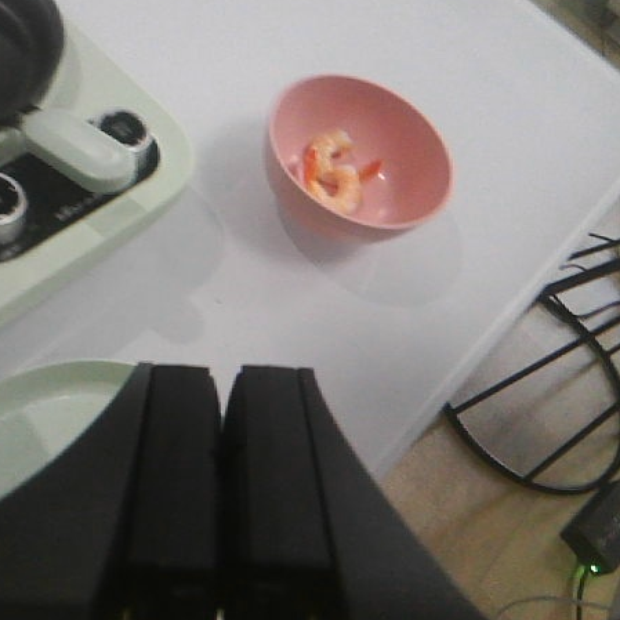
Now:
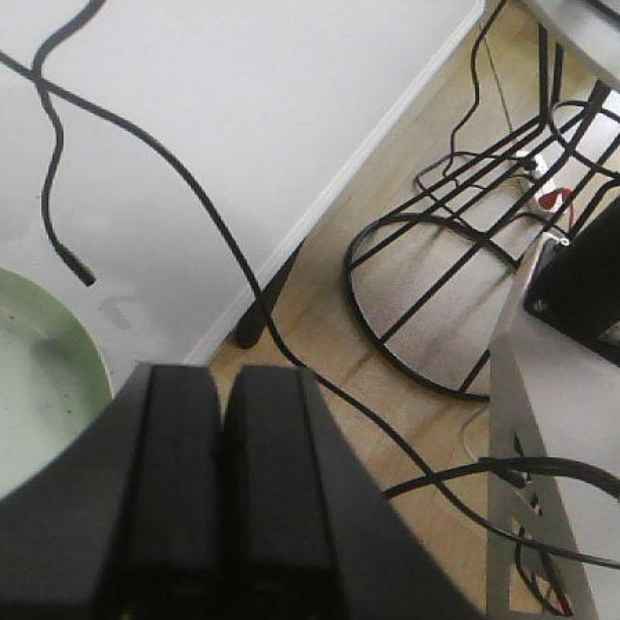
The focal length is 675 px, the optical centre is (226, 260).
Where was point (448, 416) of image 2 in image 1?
[508, 504]
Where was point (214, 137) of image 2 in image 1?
[387, 256]
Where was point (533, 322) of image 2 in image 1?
out of view
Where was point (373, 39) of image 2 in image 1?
[552, 162]
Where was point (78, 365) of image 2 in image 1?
hidden
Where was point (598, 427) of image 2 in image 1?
out of view
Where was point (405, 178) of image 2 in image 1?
hidden
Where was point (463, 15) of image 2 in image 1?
out of view
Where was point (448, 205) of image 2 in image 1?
hidden
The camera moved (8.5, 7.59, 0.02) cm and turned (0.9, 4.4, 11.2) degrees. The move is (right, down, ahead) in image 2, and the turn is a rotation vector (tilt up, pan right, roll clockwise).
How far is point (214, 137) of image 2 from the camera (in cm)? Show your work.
Same point in image 1: (387, 256)
Lens distortion: small
Corrected for the turn = (387, 256) rotated by (-0.9, -4.4, -11.2) degrees = (331, 241)
Disparity in x = 331 - 214 = 117 px
Pixels from centre = 331 - 226 = 105 px
Depth = (focal length * move right - pixels from centre * move ahead) / disparity = (675 * 8.5 - 105 * 0.02) / 117 = (5737.5 - 2.1) / 117 = 5735.4 / 117 = 49.0 cm
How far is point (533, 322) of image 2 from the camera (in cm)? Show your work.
Same point in image 1: out of view, so can't triangulate
Depth ~ 46.4 cm
